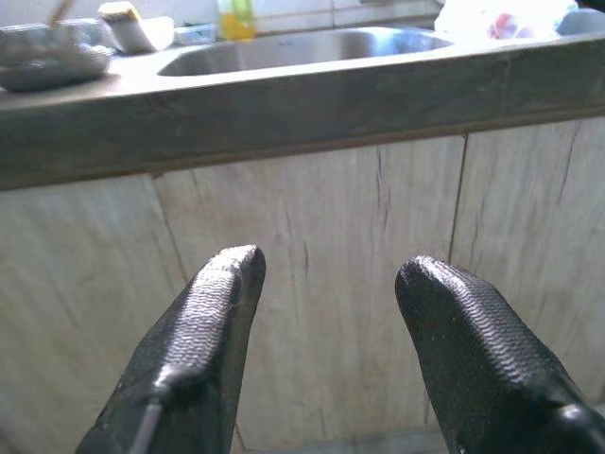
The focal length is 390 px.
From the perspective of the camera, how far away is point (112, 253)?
1.697 ft

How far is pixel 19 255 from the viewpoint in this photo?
0.509 metres

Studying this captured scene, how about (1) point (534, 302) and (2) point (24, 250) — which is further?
(1) point (534, 302)

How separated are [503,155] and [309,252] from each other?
0.280 meters

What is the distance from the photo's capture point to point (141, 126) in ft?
1.356

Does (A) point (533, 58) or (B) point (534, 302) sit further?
(B) point (534, 302)

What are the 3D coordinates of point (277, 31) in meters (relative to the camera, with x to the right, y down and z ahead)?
(-0.065, -0.453, 0.884)

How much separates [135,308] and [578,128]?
0.648 metres

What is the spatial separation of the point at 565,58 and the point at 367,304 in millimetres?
405

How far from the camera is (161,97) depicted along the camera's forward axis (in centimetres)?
40.0

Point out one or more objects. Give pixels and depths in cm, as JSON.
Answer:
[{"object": "cabinet doors", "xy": [312, 275], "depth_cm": 56.6}]

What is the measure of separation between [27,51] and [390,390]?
78.1cm

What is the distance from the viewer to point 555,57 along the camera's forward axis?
16.20 inches

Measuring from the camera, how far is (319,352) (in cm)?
66.7

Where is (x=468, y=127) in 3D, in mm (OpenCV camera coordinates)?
(191, -119, 452)

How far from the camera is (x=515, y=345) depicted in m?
0.063

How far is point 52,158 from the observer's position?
425 mm

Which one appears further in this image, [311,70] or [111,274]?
[111,274]
